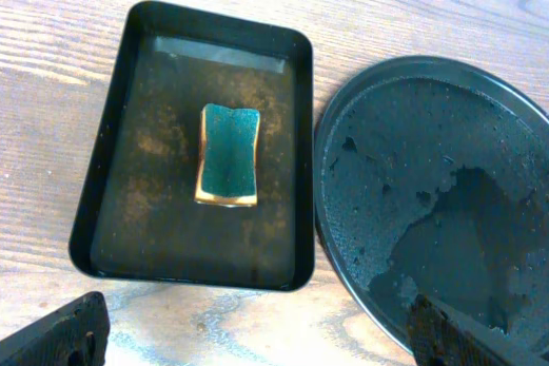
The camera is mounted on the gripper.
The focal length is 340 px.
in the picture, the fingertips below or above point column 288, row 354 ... above
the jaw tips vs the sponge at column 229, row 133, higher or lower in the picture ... lower
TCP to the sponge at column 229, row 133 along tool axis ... 23.1 centimetres
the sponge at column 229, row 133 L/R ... left
